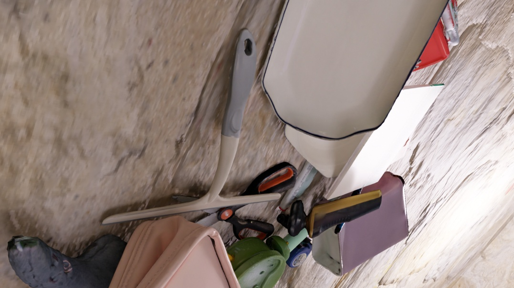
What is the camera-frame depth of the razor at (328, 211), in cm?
71.8
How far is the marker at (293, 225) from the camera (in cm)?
79.5
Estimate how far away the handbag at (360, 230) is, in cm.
85.1
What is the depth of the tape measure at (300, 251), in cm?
85.9
